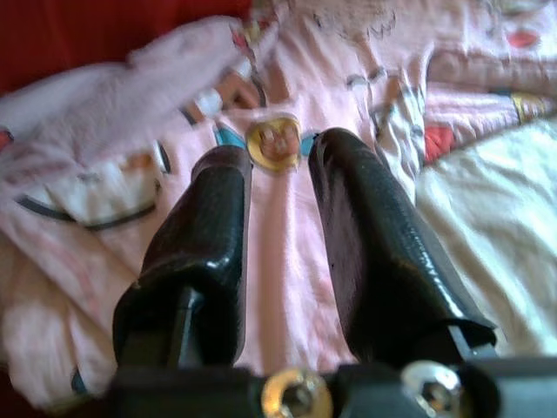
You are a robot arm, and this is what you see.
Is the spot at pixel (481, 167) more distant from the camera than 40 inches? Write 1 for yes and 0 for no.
0
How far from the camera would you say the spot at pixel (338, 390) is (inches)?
About 2.2 inches.
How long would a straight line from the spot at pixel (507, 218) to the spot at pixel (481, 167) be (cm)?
About 8.5 centimetres.
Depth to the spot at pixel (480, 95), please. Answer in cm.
About 54.2 centimetres.
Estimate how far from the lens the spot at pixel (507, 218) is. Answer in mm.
About 428 millimetres.
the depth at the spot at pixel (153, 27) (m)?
About 0.494 metres.
